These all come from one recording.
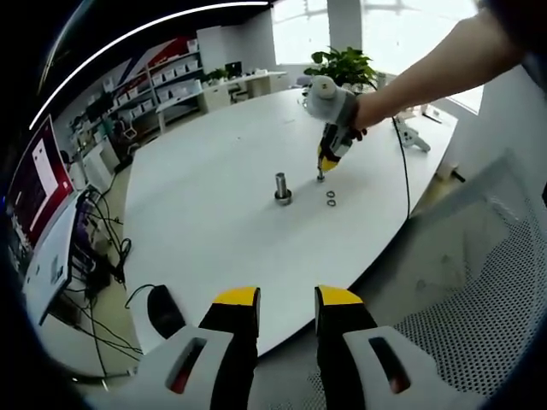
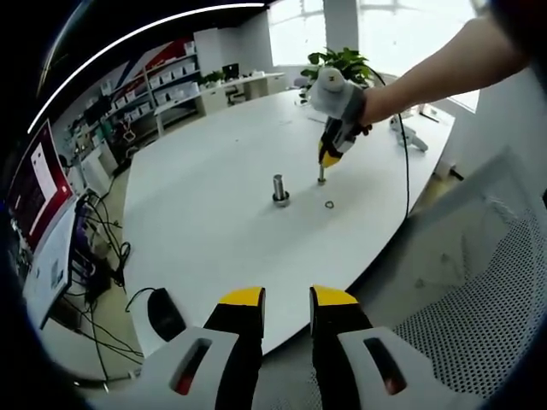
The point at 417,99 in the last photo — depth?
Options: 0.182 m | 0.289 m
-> 0.182 m
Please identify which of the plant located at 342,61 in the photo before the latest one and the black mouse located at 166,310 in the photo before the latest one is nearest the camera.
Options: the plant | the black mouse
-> the black mouse
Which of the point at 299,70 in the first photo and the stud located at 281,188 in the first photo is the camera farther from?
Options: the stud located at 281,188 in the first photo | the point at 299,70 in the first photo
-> the point at 299,70 in the first photo
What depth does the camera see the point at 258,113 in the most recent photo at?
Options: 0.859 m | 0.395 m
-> 0.859 m
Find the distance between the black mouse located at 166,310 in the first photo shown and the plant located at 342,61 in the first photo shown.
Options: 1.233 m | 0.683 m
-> 1.233 m
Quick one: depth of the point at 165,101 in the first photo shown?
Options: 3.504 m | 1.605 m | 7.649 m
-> 3.504 m
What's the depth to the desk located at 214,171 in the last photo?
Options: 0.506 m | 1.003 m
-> 0.506 m
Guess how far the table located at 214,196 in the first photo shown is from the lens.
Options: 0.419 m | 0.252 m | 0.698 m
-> 0.419 m
